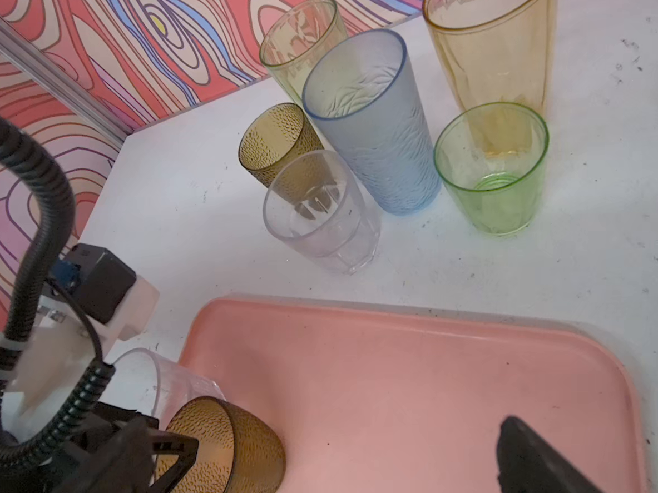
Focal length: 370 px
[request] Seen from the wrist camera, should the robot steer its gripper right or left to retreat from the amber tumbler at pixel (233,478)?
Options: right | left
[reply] right
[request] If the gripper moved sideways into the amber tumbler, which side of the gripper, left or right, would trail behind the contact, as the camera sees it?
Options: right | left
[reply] right
